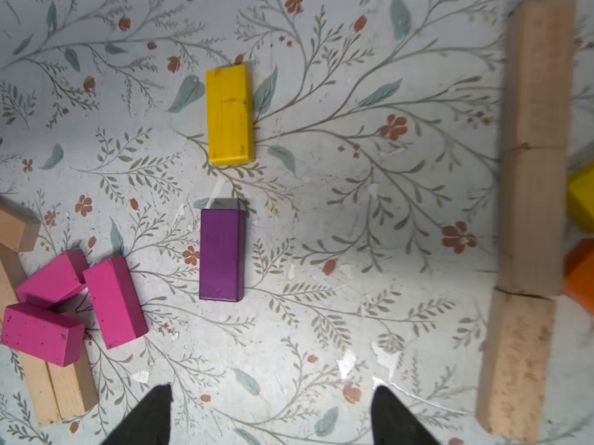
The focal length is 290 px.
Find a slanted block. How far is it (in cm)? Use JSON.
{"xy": [112, 292], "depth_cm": 21.8}
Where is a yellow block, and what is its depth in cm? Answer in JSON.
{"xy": [230, 80], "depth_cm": 19.7}
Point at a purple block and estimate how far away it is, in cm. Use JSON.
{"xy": [221, 223], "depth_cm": 20.0}
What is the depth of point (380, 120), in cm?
18.8
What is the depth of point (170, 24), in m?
0.22
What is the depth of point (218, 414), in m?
0.21
